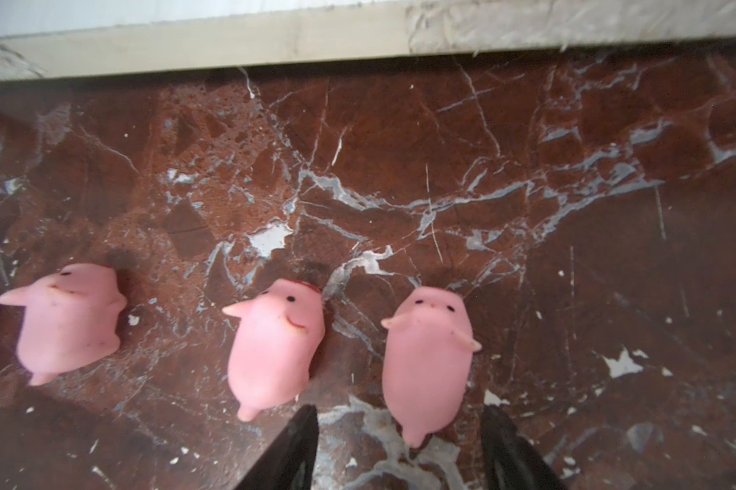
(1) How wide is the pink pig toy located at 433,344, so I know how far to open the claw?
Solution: 3.0 cm
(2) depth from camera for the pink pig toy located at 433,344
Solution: 9.7 cm
